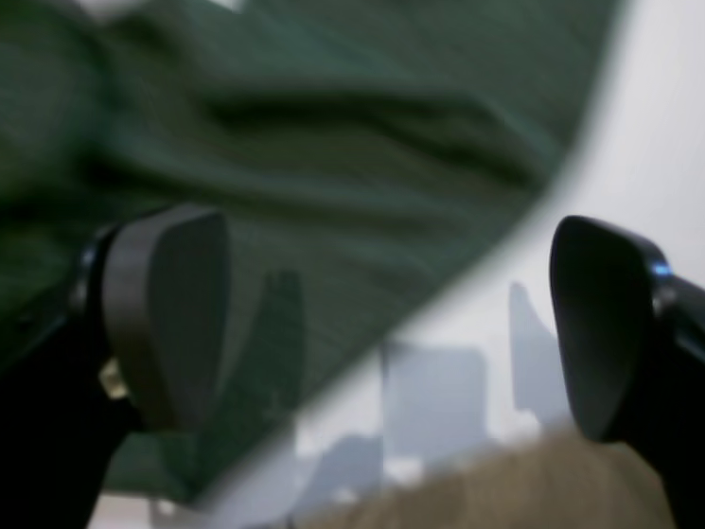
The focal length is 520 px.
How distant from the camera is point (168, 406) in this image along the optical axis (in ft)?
0.26

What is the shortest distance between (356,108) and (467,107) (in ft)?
0.13

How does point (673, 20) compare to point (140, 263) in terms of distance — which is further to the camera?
point (673, 20)

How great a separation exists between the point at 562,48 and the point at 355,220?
0.10 meters

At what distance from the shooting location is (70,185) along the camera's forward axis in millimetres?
174

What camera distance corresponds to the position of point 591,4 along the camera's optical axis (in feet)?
0.62

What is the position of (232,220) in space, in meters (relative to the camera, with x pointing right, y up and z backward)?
(-0.040, 0.014, -0.180)

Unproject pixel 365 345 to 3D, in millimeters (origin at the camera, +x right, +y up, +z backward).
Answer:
(5, -29, -186)

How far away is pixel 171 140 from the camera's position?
177mm

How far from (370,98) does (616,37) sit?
9.5 cm

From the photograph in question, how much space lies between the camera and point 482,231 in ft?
0.62

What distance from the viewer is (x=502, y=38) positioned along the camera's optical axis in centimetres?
18.6

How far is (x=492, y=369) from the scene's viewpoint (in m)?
0.19

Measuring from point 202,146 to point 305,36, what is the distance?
0.05m

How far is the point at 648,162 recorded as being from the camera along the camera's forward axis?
0.19 m

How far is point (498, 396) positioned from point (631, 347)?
124mm

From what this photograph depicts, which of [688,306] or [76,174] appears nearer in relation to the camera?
[688,306]

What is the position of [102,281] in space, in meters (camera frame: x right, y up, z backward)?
(-0.034, -0.002, -0.073)

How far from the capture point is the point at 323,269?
0.602ft

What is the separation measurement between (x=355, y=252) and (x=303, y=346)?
0.04 meters

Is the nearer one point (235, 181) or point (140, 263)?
point (140, 263)
